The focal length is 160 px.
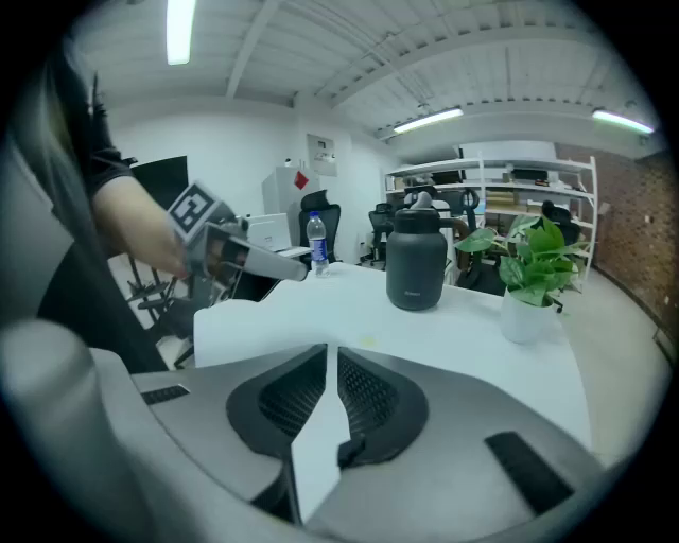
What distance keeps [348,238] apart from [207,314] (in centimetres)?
246.1

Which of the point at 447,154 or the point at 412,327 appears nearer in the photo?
the point at 412,327

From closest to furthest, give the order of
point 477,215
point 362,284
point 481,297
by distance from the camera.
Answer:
point 481,297, point 362,284, point 477,215

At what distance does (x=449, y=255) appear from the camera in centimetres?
121.1

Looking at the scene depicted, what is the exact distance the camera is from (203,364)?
0.689 feet

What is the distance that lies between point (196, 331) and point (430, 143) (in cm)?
436.4

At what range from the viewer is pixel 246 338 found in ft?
0.936

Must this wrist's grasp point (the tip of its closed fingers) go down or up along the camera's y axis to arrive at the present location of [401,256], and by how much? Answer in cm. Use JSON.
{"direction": "up", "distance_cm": 7.7}

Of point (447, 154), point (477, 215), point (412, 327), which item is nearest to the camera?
point (412, 327)

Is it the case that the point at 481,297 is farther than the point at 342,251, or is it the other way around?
the point at 342,251

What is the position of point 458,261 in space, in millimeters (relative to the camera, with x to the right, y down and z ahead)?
(273, -14, 310)

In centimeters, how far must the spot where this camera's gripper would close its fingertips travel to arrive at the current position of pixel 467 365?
23.2

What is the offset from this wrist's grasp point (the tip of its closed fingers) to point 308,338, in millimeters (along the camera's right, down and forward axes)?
(-48, 81, 177)

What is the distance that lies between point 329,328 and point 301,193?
1.614 metres

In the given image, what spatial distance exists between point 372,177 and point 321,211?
2095 millimetres

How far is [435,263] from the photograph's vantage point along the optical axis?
0.976 ft

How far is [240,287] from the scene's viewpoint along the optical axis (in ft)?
0.693

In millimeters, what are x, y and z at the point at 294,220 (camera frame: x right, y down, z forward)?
(-448, -493, 1598)

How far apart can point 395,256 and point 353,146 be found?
2.948 m

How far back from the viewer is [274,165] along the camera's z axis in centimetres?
171.4

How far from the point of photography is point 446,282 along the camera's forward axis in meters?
1.320

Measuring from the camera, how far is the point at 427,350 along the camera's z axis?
0.734 feet

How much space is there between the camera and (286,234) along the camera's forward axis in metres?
1.101

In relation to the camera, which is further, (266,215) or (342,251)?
(342,251)

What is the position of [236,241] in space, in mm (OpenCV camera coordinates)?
(-110, -29, 157)

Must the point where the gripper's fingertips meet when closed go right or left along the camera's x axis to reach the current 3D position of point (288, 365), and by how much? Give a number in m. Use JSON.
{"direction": "left", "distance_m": 0.020}

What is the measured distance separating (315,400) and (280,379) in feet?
0.146
